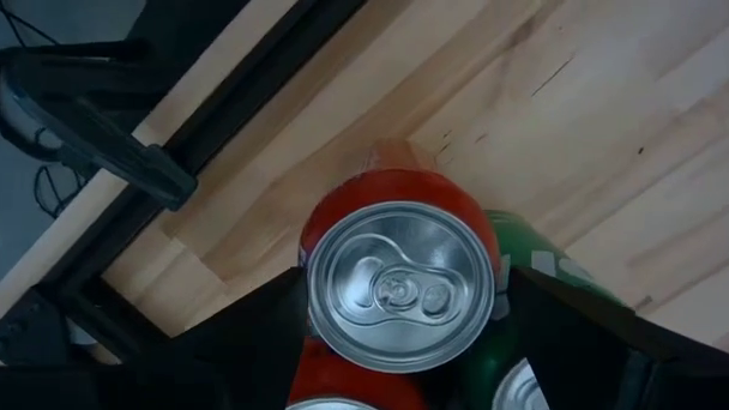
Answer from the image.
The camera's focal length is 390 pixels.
From the hand's current position, the red can near 327,378 is to the left.
Horizontally, the green can near 490,361 is offset from the gripper to the right.
Laterally, the silver can near 403,275 lies away from the gripper tips by 0.1cm left.
To bring the jaws onto the silver-topped can near 519,407 vertically in the wrist view, the gripper should travel 3.8cm down.
The off-center distance of the silver-topped can near 519,407 from the gripper centerline is 3.5cm right.
